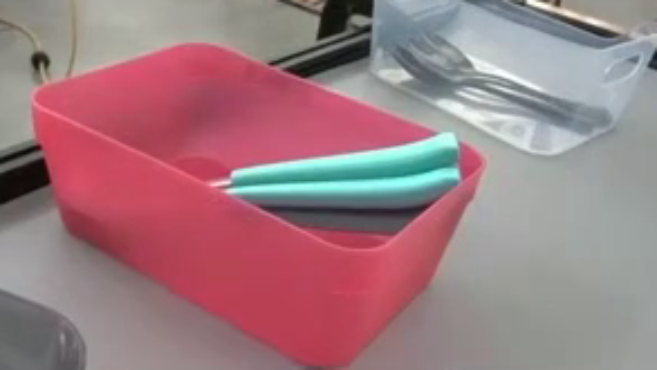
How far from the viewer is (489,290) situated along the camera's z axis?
0.371m

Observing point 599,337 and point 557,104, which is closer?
point 599,337

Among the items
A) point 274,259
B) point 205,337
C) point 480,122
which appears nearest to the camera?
point 274,259

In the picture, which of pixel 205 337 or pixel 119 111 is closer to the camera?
pixel 205 337

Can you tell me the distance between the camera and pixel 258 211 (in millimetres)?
272

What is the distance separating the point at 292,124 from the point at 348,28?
318 millimetres

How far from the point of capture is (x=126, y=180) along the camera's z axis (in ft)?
1.021

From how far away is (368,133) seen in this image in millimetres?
378

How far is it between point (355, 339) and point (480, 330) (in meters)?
0.075

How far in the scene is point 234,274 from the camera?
0.298 meters

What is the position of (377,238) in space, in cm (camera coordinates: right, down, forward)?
(2.4, 2.7, 36.3)

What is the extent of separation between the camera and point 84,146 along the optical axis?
0.316m

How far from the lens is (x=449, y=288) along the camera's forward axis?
36.8cm

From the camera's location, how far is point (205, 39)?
3.181 meters

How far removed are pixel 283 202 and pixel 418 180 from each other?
6.5 cm

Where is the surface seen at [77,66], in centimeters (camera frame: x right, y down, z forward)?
(-92.5, -43.1, 272.3)

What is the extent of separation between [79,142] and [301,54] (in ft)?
0.970

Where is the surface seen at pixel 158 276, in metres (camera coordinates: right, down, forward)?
(-0.079, 0.043, 0.332)

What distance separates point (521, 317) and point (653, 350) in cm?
6.6

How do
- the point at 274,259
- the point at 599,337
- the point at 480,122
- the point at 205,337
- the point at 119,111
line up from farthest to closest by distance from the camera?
1. the point at 480,122
2. the point at 119,111
3. the point at 599,337
4. the point at 205,337
5. the point at 274,259

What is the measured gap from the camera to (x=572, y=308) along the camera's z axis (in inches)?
14.50

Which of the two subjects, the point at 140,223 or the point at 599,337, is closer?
the point at 140,223

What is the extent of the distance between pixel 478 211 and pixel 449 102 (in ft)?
0.527
